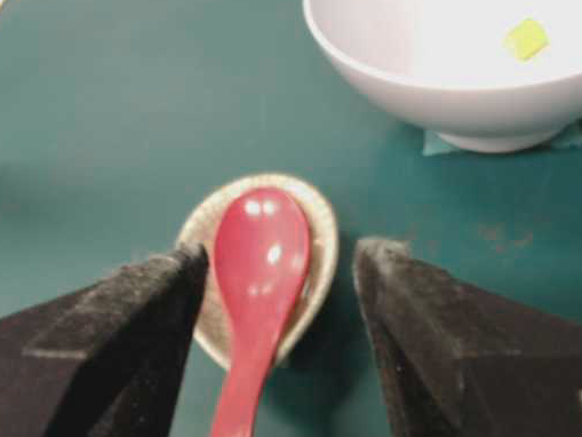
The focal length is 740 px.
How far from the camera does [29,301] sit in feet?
0.978

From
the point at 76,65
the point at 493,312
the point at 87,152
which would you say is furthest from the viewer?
the point at 76,65

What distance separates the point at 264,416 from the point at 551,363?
164 mm

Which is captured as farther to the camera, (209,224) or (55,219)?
(55,219)

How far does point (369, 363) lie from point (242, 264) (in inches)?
2.21

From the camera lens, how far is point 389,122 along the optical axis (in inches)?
12.79

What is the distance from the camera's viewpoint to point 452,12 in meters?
0.342

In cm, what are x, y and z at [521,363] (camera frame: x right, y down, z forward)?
(2.7, 1.7, 8.6)

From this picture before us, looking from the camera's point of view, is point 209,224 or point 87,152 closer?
point 209,224

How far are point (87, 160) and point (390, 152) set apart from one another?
0.146 m

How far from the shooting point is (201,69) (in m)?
0.389

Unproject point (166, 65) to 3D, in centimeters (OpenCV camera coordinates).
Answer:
(-6.7, -8.2, 40.0)

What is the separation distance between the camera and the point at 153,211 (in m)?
0.319

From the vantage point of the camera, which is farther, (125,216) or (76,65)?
(76,65)

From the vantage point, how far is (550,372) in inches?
3.30

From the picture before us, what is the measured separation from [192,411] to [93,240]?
0.102 meters

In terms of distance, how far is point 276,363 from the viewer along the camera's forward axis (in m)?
0.226

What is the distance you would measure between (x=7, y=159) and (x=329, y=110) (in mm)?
164

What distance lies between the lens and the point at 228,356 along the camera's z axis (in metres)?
0.233

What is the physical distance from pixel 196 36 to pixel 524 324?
1.135ft

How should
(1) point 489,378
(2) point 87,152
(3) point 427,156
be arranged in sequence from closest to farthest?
(1) point 489,378 < (3) point 427,156 < (2) point 87,152

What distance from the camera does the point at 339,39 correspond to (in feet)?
0.964

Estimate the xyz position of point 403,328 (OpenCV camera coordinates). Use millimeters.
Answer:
(18, 18, 119)
